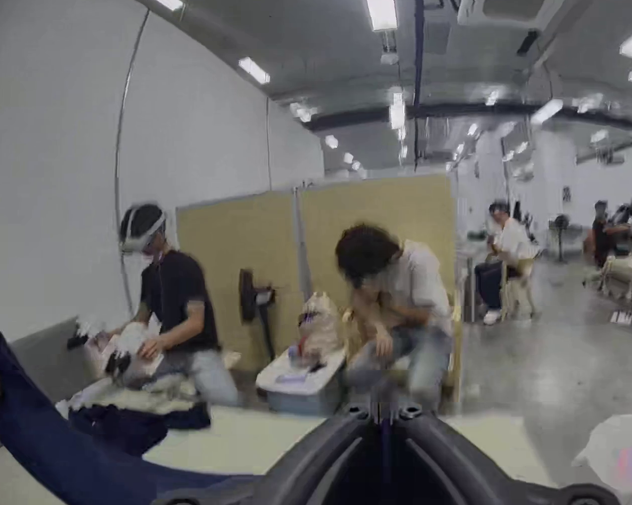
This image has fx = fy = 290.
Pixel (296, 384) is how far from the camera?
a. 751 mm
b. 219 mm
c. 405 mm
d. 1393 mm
d
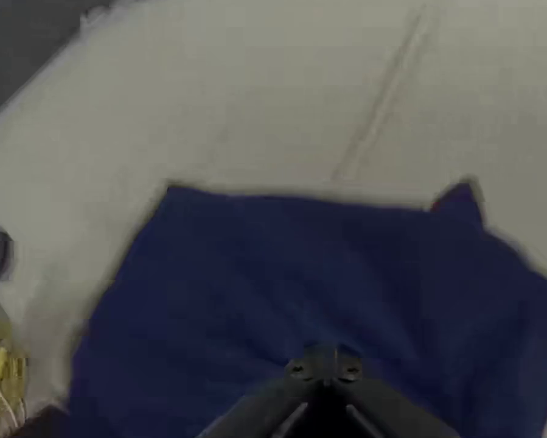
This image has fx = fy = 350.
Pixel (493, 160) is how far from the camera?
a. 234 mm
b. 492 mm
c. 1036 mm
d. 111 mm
a
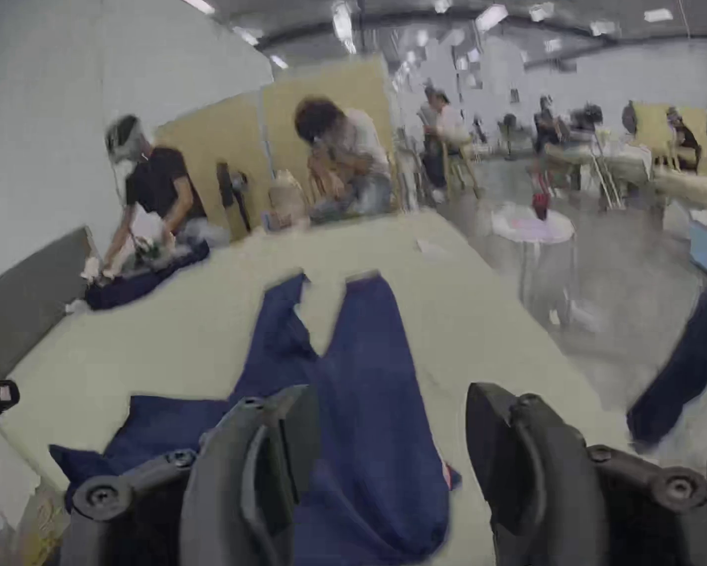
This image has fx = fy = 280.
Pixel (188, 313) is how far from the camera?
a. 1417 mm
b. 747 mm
b
